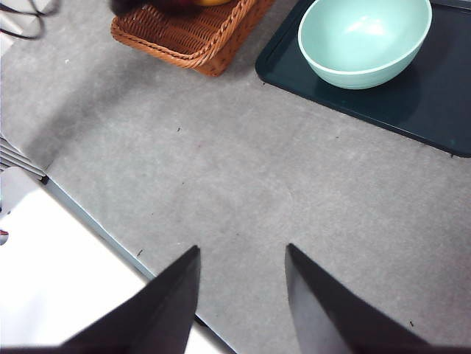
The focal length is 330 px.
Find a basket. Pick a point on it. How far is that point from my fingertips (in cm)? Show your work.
Where the fingertips would meet: at (244, 255), depth ≈ 12.3 cm
Basket: at (192, 33), depth ≈ 47.5 cm
Ahead = object depth - fingertip depth = 47.5 - 12.3 = 35.2 cm
Right of the fingertips ≈ -7.1 cm
Down from the fingertips ≈ -23.3 cm
Straight-line distance = √(ahead² + right² + down²) = √(35.2² + (-7.1)² + (-23.3)²) = 42.8 cm
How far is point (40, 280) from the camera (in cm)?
40.8
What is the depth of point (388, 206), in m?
0.302
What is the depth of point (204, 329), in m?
0.319
